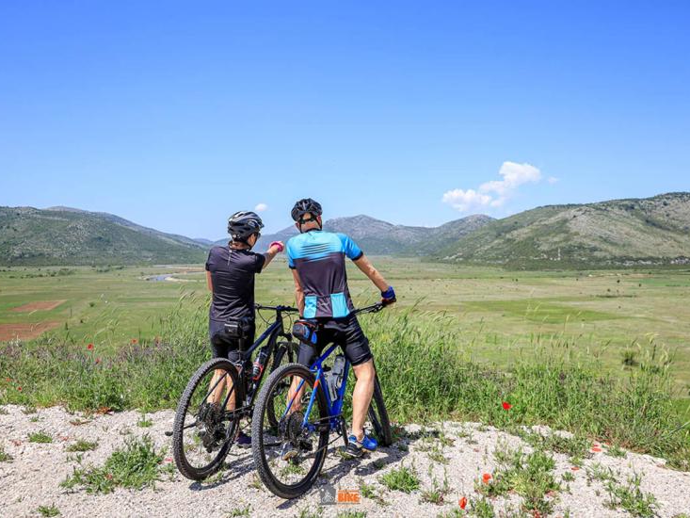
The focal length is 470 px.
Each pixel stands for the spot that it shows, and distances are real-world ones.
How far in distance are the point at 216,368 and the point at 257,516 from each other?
1.46 m

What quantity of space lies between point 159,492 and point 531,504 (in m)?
3.56

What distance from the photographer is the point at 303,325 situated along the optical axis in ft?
15.7

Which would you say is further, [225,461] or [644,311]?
[644,311]

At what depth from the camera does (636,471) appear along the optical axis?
5268 mm

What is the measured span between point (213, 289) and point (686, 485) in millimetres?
5472

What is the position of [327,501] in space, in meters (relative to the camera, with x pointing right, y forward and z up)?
(-0.17, 4.53, -2.32)

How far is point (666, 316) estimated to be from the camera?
66.0m

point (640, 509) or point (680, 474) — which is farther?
point (680, 474)

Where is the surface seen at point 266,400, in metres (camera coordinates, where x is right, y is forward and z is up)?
(-0.71, 4.30, -1.29)

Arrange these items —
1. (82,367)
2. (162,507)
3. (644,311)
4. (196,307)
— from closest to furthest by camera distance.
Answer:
(162,507), (82,367), (196,307), (644,311)

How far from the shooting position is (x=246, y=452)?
217 inches

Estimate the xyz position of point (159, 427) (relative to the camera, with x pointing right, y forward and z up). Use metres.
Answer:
(-2.45, 6.22, -2.22)

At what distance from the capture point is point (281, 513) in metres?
4.28

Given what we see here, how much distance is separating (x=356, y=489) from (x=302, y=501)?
56cm

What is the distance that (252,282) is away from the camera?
5503 mm

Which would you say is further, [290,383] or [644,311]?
[644,311]

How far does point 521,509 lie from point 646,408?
3262 mm

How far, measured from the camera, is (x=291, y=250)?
16.3ft

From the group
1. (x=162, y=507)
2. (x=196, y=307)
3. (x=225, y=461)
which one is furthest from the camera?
(x=196, y=307)

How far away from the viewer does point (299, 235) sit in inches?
191

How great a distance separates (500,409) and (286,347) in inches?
133

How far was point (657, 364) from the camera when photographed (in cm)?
703
